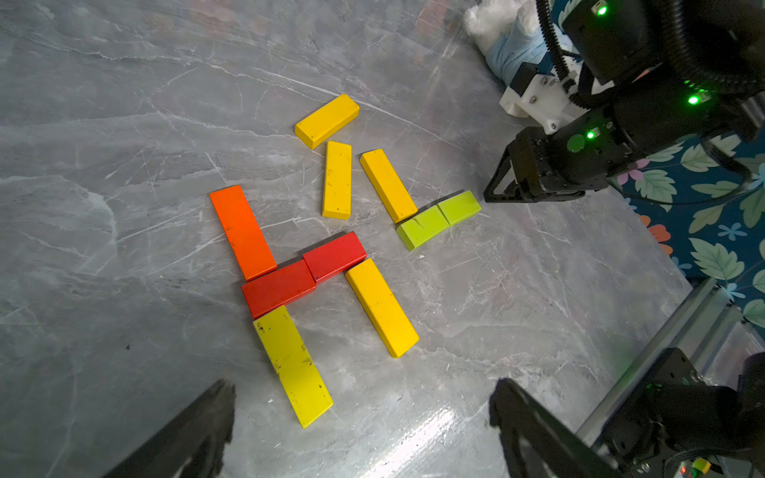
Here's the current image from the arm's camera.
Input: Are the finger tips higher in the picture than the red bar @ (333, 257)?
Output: no
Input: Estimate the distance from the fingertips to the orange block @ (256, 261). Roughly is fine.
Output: 0.18 meters
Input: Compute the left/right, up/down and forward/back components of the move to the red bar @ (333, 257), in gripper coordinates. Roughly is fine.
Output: left 0.04 meters, down 0.05 meters and forward 0.17 meters
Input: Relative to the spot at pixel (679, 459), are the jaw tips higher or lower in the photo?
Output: higher
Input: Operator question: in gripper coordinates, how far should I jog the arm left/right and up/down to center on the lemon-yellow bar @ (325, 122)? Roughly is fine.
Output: left 0.05 meters and up 0.06 meters
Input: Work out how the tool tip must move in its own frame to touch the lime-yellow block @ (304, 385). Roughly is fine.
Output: left 0.05 meters, down 0.11 meters and forward 0.08 meters
